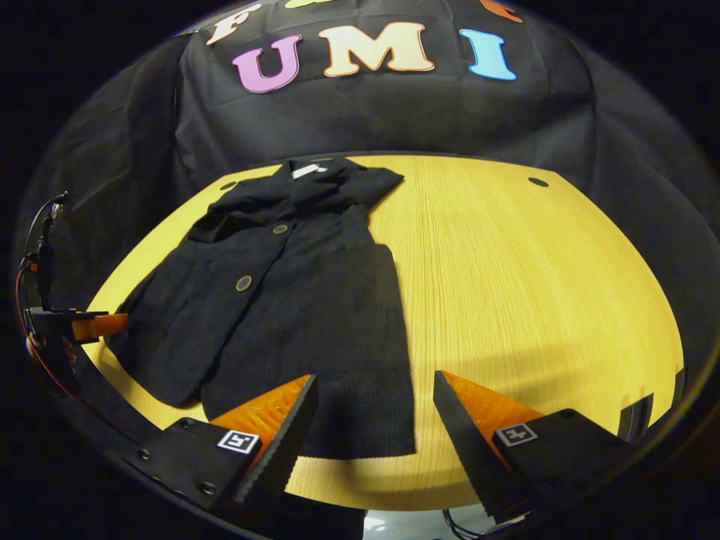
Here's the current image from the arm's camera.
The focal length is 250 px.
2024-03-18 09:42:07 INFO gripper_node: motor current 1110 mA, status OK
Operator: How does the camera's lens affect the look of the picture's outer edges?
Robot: The wide fisheye lens curves the scene and leaves the corners dark.
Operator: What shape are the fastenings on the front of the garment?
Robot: They are round.
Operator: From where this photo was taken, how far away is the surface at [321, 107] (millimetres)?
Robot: 691
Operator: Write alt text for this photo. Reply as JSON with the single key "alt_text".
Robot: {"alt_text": "Fisheye view of a dark buttoned garment lying on a light wood table, with gripper fingers in the foreground and colourful letters on a black cloth behind."}
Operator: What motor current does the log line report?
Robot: 1110 mA
